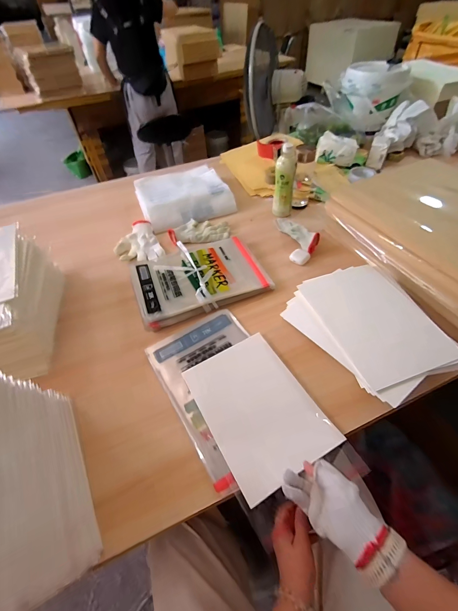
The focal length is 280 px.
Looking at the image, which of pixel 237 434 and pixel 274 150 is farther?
pixel 274 150

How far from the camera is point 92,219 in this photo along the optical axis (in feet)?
3.19

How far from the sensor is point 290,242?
0.82 metres

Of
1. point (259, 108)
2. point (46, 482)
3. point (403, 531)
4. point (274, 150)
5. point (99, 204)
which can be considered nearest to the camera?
point (46, 482)

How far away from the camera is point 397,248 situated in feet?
2.10

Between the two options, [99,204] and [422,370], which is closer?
[422,370]

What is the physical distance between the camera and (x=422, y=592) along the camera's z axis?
323 millimetres

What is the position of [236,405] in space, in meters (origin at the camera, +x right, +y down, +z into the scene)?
(0.014, 0.195, 0.544)

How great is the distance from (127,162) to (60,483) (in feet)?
8.71

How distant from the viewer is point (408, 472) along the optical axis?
0.82 metres

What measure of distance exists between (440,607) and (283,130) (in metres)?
1.61

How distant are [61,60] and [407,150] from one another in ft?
7.10

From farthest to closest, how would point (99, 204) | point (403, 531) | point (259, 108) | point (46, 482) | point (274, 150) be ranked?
point (259, 108), point (274, 150), point (99, 204), point (403, 531), point (46, 482)

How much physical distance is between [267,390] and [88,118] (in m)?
2.46

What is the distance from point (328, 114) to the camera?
1122 mm

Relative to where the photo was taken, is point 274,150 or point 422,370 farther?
point 274,150

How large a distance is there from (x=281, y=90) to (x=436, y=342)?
4.216 ft

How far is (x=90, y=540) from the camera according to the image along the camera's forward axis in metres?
0.38

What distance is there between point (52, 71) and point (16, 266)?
6.580 feet

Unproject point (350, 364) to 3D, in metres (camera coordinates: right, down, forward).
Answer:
(0.219, 0.107, 0.504)

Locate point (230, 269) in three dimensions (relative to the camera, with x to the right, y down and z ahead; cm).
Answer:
(0.5, -9.6, 74.7)

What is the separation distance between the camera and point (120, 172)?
8.207 ft

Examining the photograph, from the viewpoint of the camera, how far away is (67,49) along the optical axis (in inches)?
70.19
